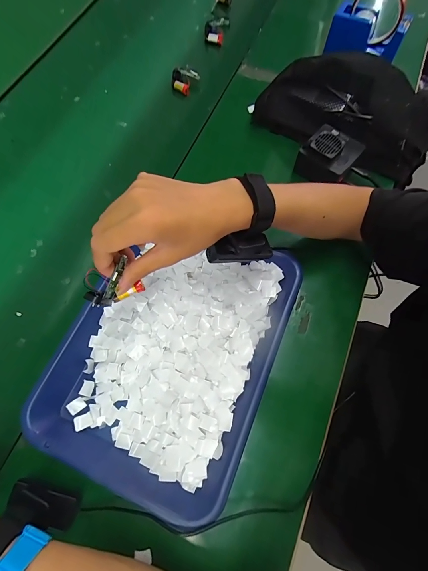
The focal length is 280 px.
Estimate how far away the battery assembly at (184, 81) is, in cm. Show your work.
Edges: (186, 66), (186, 96)
True span ≈ 5.9 cm
Apparent span = 96 − 66 = 30 px
Distance = focal length × true span / apparent span = 280 × 5.9 / 30 = 55.1 cm
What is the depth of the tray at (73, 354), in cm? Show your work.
Edges: (280, 250), (182, 533)
True span ≈ 38.4 cm
Apparent span = √((280 − 182)² + (533 − 250)²) = 299 px
Distance = focal length × true span / apparent span = 280 × 38.4 / 299 = 36.0 cm
